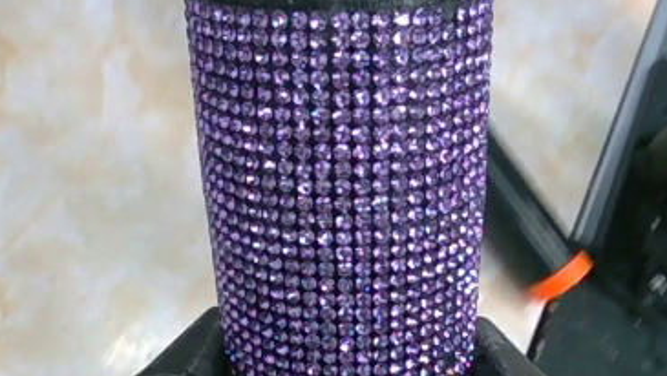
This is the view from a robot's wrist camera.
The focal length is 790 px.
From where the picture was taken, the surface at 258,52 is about 91 millimeters away.
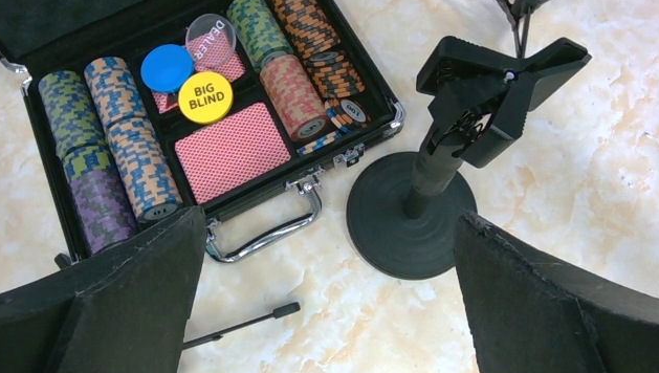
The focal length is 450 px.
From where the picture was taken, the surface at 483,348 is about 122 millimeters away.
